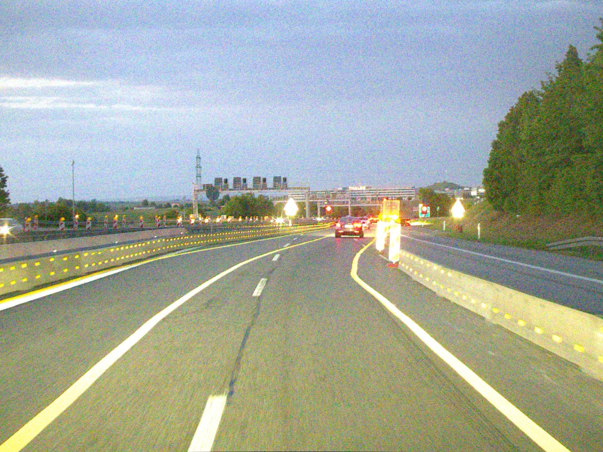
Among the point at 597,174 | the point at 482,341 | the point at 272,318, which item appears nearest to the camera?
the point at 482,341

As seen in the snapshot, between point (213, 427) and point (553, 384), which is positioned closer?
point (213, 427)

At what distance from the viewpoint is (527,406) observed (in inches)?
406

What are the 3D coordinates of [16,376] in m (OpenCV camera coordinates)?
(-2.61, 1.37, 11.81)

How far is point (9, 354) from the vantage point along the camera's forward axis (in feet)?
44.2

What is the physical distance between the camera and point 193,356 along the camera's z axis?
44.1 feet

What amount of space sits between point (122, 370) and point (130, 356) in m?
1.11

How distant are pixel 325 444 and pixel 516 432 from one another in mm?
1460

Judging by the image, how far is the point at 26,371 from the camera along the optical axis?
39.4 feet

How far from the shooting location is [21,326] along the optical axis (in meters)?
16.8

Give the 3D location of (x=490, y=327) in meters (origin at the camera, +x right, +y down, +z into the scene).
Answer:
(2.55, 1.36, 17.44)

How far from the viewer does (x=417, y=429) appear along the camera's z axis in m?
9.23

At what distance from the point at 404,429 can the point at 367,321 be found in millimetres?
9047

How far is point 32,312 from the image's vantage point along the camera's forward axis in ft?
62.3

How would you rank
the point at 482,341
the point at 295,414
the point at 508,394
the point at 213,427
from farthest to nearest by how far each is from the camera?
the point at 482,341 > the point at 508,394 > the point at 295,414 > the point at 213,427

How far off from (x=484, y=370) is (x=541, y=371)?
0.54m

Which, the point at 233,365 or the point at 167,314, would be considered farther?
the point at 167,314

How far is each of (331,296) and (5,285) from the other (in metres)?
5.79

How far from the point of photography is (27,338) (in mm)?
15165

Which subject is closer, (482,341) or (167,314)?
(482,341)

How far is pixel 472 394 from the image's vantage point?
10946mm

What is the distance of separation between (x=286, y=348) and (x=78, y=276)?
15.1 m

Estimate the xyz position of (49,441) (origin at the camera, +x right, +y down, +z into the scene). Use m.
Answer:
(-1.66, 1.41, 8.52)
